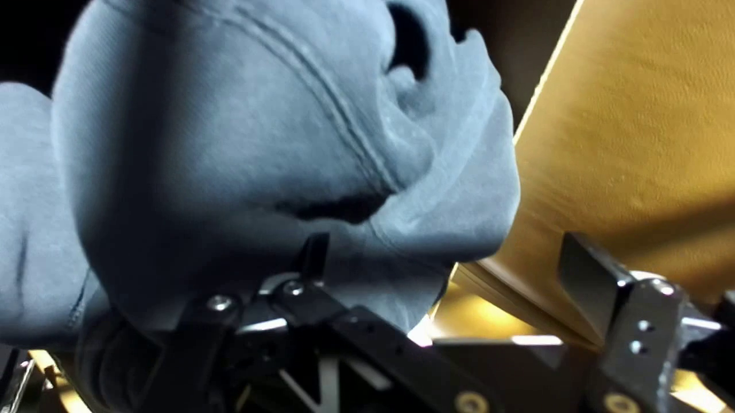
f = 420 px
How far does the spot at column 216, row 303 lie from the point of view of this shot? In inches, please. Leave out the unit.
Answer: 4.2
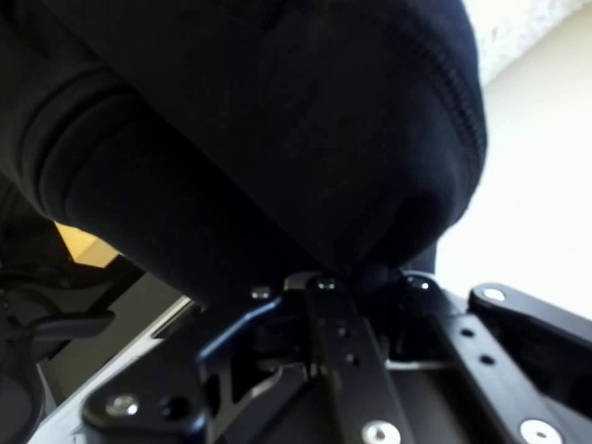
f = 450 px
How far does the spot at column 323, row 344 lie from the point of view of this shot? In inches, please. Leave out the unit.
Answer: 3.8
